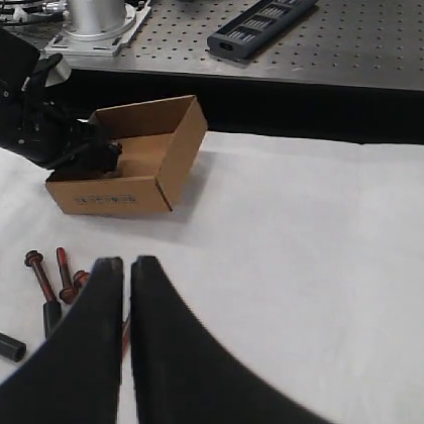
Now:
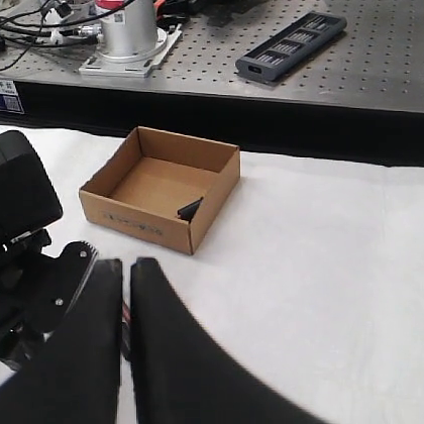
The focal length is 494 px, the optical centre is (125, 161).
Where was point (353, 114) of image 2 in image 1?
[326, 91]
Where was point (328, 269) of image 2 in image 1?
[302, 251]
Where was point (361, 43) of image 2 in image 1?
[333, 18]
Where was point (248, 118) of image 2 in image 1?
[220, 97]
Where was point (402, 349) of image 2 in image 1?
[377, 332]
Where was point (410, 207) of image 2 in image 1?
[383, 185]
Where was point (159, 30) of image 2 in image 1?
[127, 6]
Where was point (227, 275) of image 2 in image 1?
[201, 260]
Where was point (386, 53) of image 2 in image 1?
[358, 27]
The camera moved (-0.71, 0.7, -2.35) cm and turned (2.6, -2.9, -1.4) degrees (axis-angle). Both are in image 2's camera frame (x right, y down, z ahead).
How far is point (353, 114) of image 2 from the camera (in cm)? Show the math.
Same point in image 1: (326, 91)
Lens distortion: small
Without the rotation = (326, 91) rotated by (-2.6, 2.9, 1.4) degrees = (356, 118)
Parallax in y = 118 − 114 = 4 px, too small to triangulate
Depth by eye ≈ 62.7 cm
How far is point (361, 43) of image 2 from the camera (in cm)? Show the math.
Same point in image 1: (333, 18)
Lens distortion: small
Without the rotation = (333, 18) rotated by (-2.6, 2.9, 1.4) degrees = (364, 44)
Parallax in x = 364 − 361 = 3 px, too small to triangulate
Depth by eye ≈ 73.1 cm
